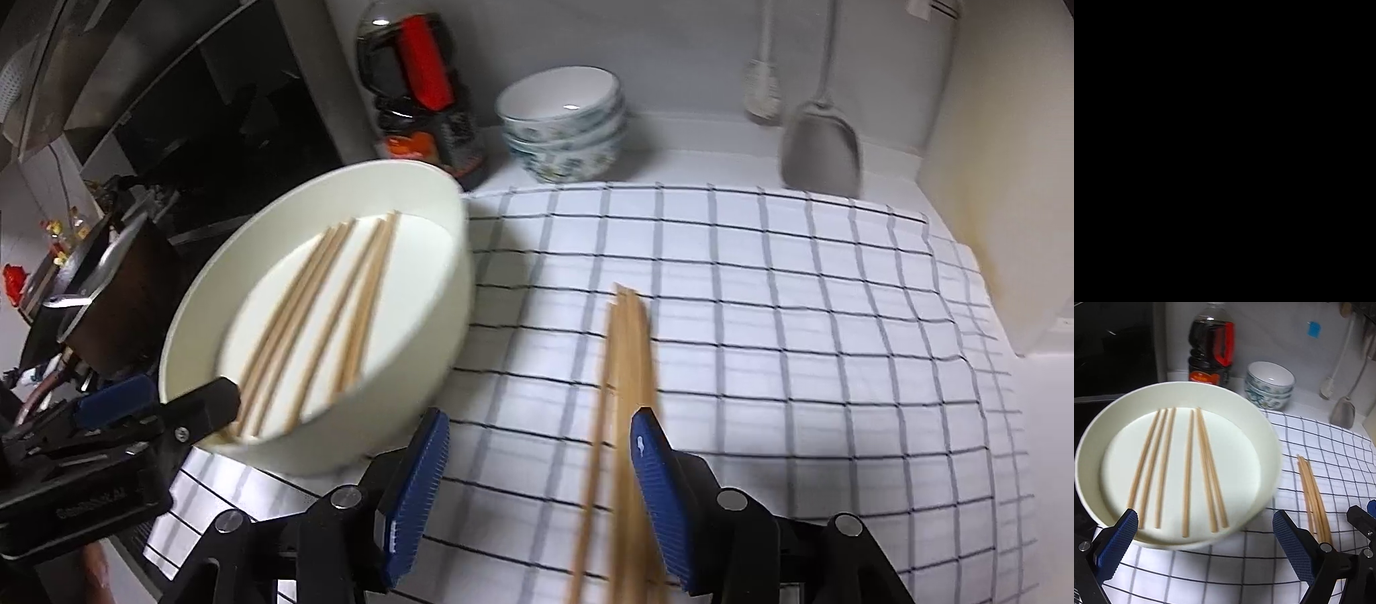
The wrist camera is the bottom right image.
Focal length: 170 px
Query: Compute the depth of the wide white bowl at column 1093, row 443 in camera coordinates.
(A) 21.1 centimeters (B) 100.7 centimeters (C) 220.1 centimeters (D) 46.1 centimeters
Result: A
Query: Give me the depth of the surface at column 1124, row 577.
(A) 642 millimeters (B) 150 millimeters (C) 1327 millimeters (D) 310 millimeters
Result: B
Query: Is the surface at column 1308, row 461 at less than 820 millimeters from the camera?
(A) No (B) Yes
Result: B
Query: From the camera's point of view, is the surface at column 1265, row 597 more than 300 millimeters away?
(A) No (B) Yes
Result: A
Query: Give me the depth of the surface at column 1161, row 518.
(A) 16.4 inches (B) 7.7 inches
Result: B
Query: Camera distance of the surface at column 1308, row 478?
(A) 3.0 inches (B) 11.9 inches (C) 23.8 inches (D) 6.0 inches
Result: B
